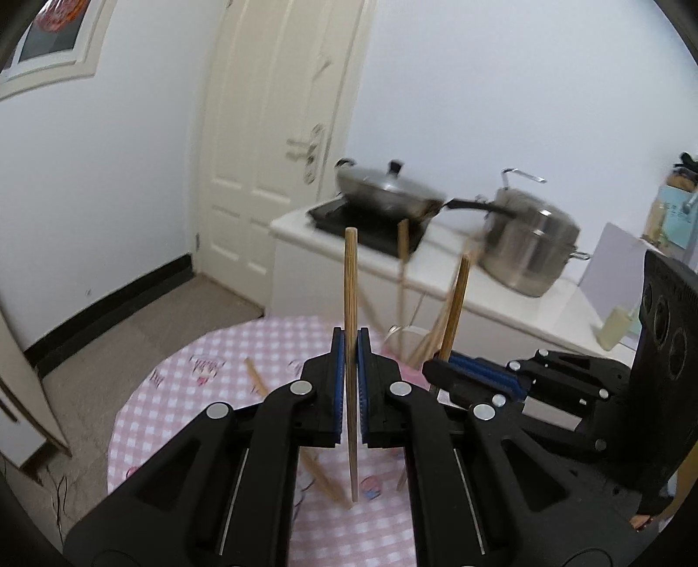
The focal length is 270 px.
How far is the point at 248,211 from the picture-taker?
1276 millimetres

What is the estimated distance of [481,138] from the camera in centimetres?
77.6

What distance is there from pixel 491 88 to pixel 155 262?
1.894 m

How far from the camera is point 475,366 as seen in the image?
13.0cm

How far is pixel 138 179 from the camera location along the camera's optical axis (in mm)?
1030

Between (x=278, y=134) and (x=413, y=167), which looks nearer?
(x=413, y=167)

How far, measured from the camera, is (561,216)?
1.649ft

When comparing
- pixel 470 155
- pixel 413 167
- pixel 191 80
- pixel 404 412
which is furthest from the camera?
pixel 191 80

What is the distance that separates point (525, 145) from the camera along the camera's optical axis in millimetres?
721

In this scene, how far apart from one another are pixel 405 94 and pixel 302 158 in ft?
1.637

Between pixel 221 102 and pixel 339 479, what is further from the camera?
pixel 221 102

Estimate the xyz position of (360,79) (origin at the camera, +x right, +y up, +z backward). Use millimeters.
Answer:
(33, 719, -837)

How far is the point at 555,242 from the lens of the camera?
50.6cm

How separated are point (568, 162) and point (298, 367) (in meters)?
1.040

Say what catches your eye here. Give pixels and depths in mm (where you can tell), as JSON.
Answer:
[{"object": "lidded wok", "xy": [384, 187], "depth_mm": 594}, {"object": "white door", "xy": [271, 152], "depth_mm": 1099}, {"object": "wooden chopstick", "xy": [350, 279]}, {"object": "steel pot", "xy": [528, 244], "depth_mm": 546}, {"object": "pink checked table", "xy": [196, 392], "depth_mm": 287}]

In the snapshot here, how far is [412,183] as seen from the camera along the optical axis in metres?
0.737

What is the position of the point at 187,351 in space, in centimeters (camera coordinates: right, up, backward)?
(-24.7, -12.4, -33.8)

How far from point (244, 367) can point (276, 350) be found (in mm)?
61
